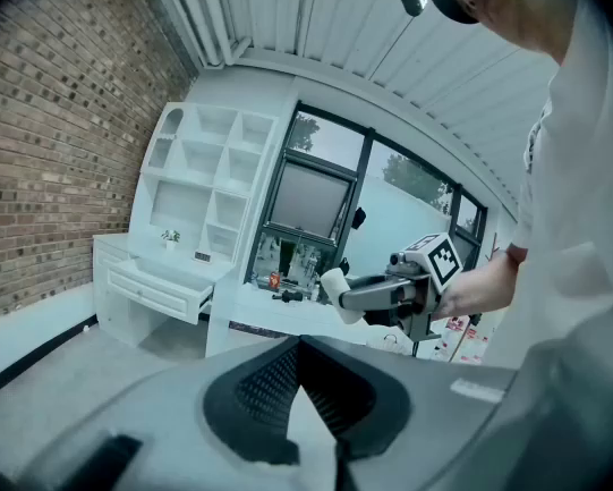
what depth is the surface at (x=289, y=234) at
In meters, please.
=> 1.84 m
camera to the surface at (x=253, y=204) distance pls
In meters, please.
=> 1.23 m
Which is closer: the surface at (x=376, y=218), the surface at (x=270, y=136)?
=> The surface at (x=270, y=136)
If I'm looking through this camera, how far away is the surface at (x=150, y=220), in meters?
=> 1.24 m
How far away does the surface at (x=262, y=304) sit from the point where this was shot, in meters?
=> 1.59 m
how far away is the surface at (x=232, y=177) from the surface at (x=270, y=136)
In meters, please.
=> 0.47 m
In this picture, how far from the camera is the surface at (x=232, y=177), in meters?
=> 1.33 m
